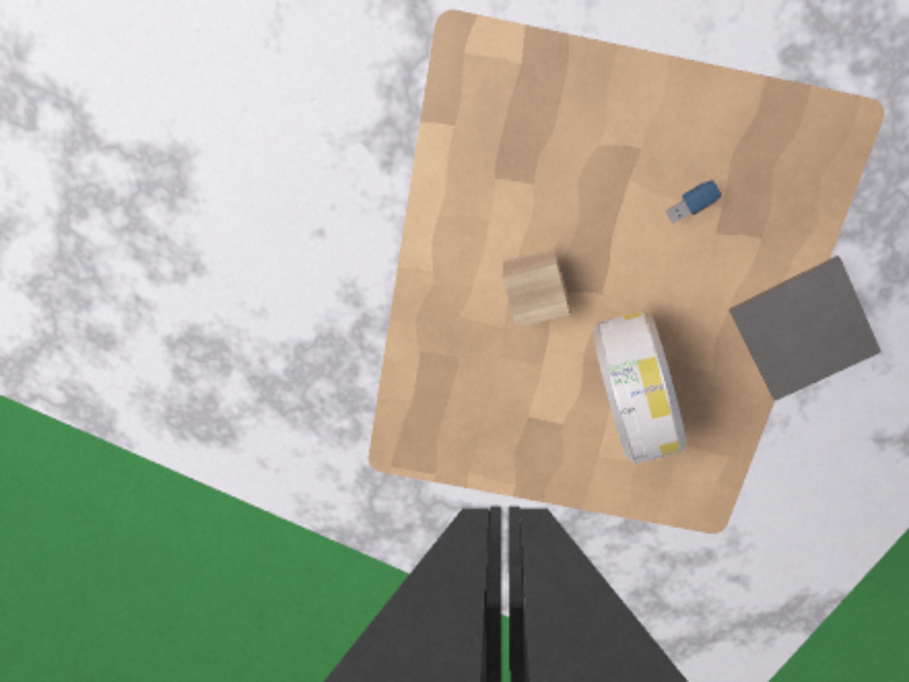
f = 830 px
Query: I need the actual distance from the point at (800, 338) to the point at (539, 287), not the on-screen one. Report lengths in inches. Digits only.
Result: 6.6
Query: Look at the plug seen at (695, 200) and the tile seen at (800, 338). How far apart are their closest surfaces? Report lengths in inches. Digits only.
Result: 2.6
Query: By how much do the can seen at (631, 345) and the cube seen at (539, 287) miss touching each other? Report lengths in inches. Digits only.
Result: 0.6
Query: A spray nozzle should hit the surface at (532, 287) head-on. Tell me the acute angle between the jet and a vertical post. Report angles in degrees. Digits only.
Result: 0
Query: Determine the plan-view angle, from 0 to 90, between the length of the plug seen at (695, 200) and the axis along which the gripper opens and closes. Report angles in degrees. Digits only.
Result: 33
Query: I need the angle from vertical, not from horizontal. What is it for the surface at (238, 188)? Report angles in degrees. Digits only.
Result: 90
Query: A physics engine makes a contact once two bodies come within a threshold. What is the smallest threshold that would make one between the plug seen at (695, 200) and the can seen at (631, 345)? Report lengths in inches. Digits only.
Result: 2.1
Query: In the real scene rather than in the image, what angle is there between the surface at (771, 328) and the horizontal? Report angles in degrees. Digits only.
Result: 0
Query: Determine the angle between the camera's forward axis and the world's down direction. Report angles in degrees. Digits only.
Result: 24
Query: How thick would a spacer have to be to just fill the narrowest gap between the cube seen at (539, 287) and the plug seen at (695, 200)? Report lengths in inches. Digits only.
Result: 2.6
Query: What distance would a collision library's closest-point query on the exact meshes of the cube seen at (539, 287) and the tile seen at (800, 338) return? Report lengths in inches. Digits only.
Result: 3.9
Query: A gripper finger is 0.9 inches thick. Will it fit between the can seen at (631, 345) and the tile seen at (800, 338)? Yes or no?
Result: yes
